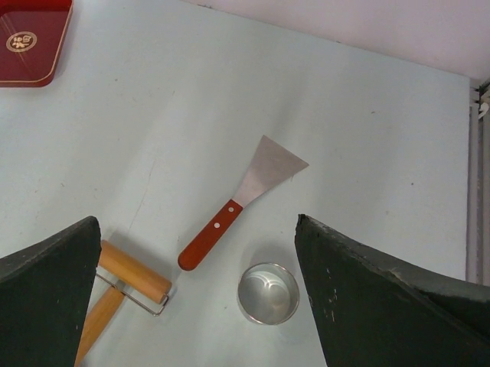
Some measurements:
If someone looks at a mirrored copy of this photo, which side, left or right, should they search for the wooden roller at [128, 275]?
A. right
B. left
Answer: A
Does the wooden roller at [128, 275] lie within pixel columns 0 to width / 2?
A. no
B. yes
Answer: B
